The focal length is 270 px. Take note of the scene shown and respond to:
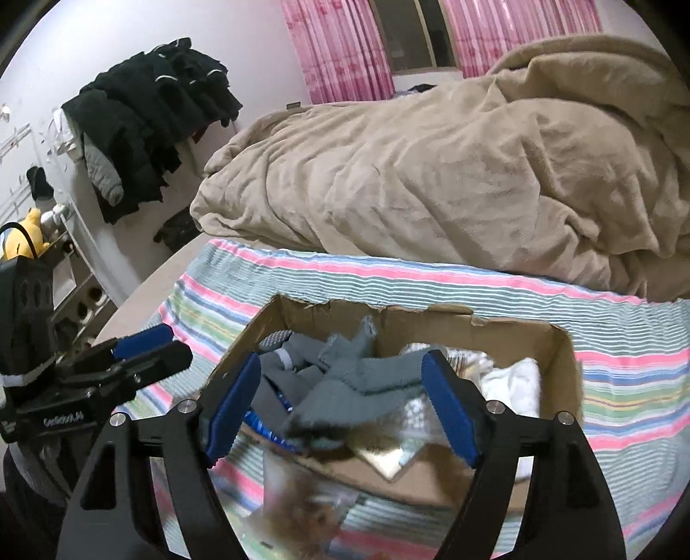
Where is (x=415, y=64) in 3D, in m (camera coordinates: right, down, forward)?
(0.723, -2.106, 1.848)

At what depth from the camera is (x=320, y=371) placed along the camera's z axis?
0.218 meters

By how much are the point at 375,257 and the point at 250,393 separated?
25.9 cm

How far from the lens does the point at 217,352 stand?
1.032 ft

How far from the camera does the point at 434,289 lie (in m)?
0.265

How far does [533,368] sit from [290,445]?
173mm

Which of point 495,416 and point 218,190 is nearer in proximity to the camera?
point 495,416

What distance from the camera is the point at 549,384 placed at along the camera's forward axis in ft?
0.467

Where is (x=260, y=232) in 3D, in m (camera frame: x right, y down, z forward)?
(-0.154, -0.096, 0.487)

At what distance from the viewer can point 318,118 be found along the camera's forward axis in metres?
0.574

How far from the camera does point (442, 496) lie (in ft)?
0.413

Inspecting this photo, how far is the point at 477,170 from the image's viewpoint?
0.780ft

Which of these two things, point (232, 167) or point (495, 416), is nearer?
point (495, 416)

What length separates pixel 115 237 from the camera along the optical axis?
3.809 ft

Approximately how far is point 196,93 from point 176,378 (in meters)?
1.598

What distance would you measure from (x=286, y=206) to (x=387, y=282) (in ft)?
0.775

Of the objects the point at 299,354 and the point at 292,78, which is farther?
the point at 292,78
